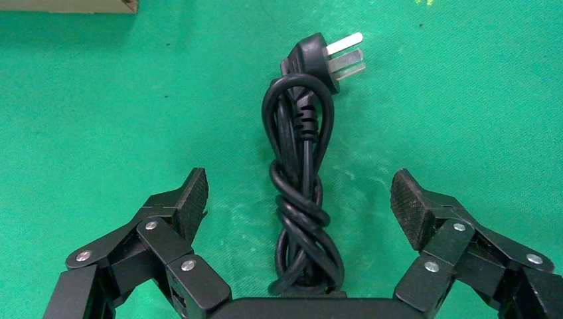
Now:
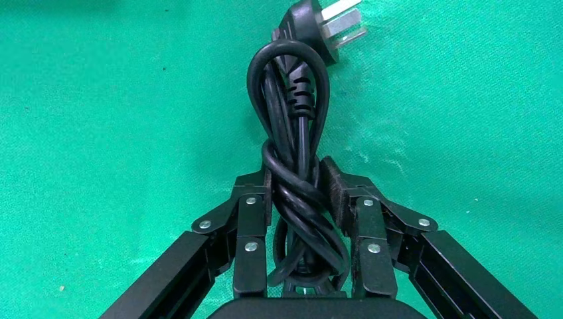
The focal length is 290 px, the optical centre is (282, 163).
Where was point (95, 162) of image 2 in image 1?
[98, 183]
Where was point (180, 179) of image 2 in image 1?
hidden
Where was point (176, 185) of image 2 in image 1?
hidden
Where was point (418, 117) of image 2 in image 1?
[398, 139]
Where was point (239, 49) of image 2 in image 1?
[235, 79]
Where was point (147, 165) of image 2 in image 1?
[149, 185]
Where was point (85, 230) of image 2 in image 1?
hidden
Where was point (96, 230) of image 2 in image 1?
hidden
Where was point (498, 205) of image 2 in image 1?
hidden
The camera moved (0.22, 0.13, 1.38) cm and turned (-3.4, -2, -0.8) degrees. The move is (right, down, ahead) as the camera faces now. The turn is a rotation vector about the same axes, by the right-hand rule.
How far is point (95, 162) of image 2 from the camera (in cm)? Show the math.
In image 1: (98, 183)
Lens distortion: small
Corrected for the turn = (98, 183) rotated by (3.4, 2, 0.8) degrees = (112, 163)
Disparity in x = 112 − 95 = 17 px
Pixels from centre = 112 − 282 = -170 px
Depth = (focal length × move right − pixels from centre × move ahead) / disparity = (290 × 0.22 − (-170) × 1.38) / 17 = (63.8 − (-234.6)) / 17 = 298.4 / 17 = 17.6 cm
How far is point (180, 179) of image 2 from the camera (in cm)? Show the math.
In image 1: hidden, so can't triangulate
Estimated depth ≈ 17.3 cm
